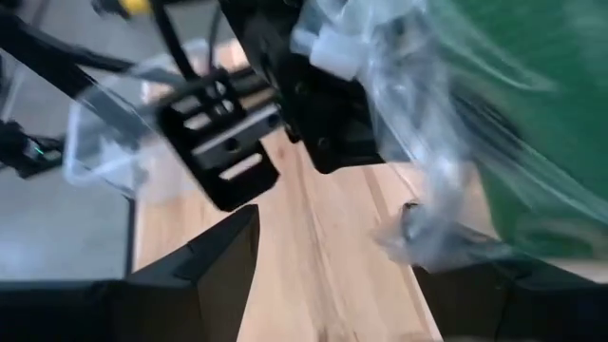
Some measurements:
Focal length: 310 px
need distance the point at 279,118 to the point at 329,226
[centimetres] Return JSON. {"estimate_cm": 34.2}
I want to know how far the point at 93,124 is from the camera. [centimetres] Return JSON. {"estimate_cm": 51.3}
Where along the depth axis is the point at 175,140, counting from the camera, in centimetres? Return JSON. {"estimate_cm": 12.0}
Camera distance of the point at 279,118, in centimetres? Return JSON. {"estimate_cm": 13.3}
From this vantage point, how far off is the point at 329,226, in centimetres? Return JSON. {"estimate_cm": 45.4}
